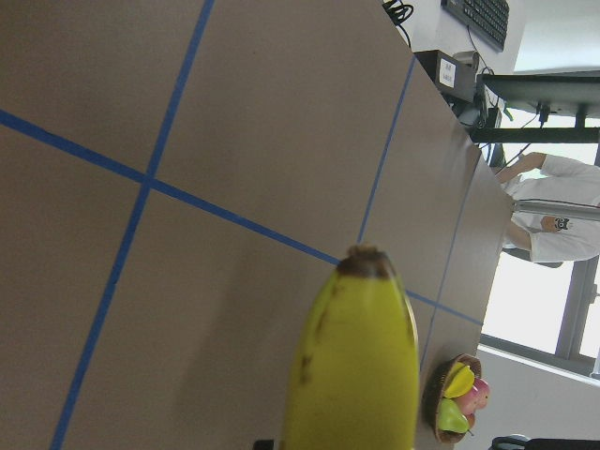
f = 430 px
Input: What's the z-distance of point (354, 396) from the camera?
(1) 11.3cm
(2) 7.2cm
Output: 1
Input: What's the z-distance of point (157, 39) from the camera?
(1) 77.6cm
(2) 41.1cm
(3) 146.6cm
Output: 2
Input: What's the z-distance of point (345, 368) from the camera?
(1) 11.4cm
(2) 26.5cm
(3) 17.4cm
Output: 1
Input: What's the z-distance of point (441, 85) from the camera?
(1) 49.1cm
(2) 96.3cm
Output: 2
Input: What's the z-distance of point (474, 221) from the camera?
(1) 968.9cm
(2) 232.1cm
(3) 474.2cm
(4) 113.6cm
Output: 4
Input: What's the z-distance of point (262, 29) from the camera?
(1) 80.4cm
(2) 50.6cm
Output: 2
